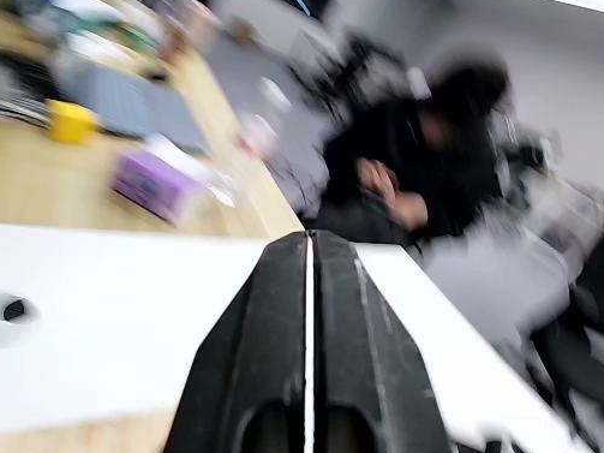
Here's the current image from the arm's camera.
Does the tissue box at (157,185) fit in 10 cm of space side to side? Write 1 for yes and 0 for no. 1
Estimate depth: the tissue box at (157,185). ~53.0 cm
